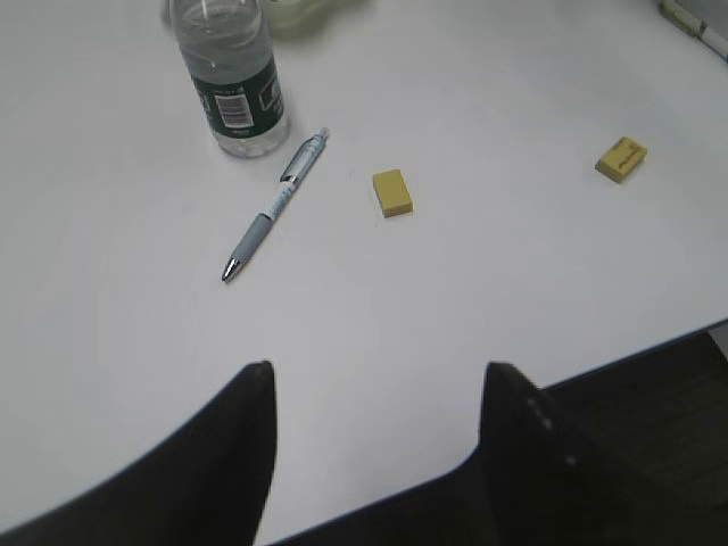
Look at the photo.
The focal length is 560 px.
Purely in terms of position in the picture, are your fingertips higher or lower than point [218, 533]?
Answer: higher
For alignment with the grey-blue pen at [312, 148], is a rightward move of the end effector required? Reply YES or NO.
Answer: NO
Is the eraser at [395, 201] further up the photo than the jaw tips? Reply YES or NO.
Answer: YES
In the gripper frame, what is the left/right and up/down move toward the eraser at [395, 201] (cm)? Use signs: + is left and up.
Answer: [-1.8, -3.6]
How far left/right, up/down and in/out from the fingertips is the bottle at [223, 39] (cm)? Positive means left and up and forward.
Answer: [9.1, 7.1, 27.4]
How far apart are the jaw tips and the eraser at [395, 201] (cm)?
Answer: 28.6
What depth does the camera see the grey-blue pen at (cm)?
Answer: 43.0
